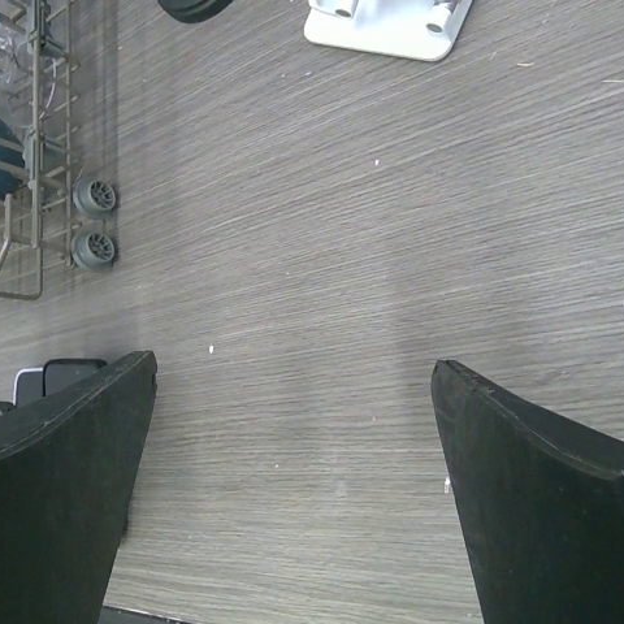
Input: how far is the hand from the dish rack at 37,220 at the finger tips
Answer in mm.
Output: roughly 307 mm
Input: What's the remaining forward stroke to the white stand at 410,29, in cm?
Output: 24.3 cm ahead.
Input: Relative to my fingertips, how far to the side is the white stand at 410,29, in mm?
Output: That's 67 mm to the right.
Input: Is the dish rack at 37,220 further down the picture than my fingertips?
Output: No.
